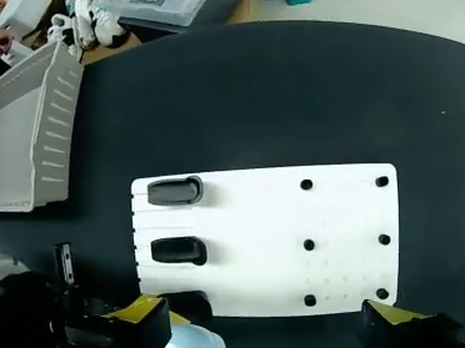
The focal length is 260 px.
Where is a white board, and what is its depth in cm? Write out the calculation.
Pixel: (255, 217)
Endpoints: (263, 168), (271, 315)
Size in the image = sqrt((271 - 263)^2 + (315 - 168)^2) = 147 px
Physical size ≈ 15.8 cm
Depth = focal length * physical size / size in the image = 260 * 15.8 / 147 = 27.9 cm
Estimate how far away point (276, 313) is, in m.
0.269
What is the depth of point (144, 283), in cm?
28.4
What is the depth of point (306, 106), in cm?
27.1
